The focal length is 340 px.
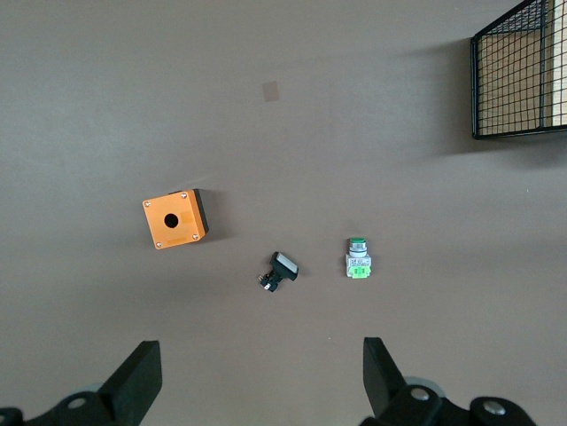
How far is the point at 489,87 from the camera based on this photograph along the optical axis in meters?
0.53

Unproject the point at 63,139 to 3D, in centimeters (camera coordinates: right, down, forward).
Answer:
(-36.6, -12.6, 55.8)

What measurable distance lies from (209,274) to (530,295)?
1.849 ft

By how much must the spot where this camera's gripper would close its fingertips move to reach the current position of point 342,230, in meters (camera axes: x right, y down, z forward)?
(0.105, -0.039, 0.417)

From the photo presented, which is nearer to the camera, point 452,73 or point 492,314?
point 452,73

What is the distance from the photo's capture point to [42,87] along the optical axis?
1.789ft

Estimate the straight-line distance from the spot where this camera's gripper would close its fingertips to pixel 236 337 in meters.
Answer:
0.48

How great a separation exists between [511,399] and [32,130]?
965 millimetres

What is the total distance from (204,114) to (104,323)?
1.345 ft

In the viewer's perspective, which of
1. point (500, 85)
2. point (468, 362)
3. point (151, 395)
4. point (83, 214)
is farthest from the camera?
point (468, 362)

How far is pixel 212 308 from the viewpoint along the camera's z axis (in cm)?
60.6

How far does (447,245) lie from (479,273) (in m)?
0.08

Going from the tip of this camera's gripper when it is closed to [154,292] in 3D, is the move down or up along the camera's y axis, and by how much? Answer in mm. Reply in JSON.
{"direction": "down", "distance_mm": 70}

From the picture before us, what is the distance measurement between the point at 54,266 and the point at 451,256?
689 mm

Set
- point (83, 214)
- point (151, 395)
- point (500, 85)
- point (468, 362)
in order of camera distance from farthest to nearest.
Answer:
point (468, 362) > point (83, 214) > point (500, 85) > point (151, 395)

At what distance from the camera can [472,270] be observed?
1.942 feet

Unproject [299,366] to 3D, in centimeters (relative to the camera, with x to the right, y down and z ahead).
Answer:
(2.5, 27.4, 62.4)

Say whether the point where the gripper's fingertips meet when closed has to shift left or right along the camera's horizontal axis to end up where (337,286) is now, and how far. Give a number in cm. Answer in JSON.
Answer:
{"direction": "right", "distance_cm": 10.0}

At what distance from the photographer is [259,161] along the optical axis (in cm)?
56.3

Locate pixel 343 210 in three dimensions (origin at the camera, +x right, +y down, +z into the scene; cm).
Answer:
(9.5, -1.0, 57.6)

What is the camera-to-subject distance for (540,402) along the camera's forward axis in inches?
24.91

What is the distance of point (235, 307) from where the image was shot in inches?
23.83

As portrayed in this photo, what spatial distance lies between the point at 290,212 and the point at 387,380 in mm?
466

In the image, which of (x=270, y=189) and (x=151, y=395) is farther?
(x=270, y=189)

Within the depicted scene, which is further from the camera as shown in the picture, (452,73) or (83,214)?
(83,214)

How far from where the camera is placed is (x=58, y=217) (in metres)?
0.58

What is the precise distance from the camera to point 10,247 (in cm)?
58.8
